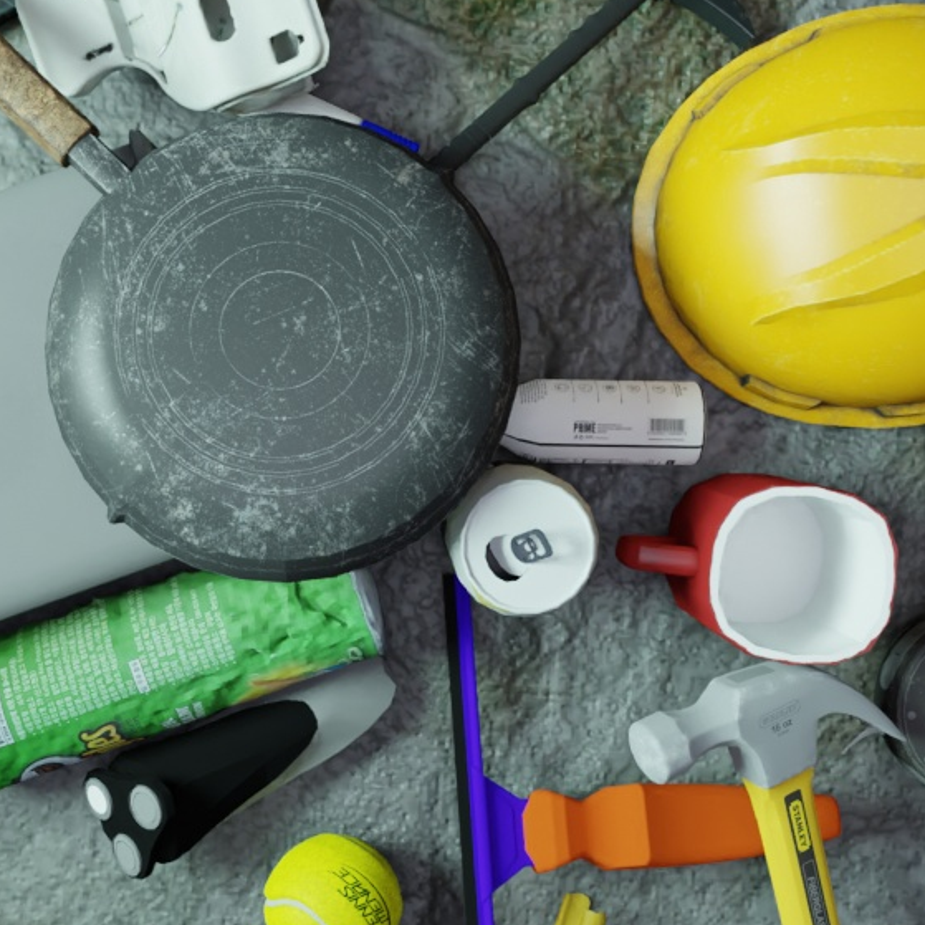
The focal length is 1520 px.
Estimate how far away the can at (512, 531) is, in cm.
69.4
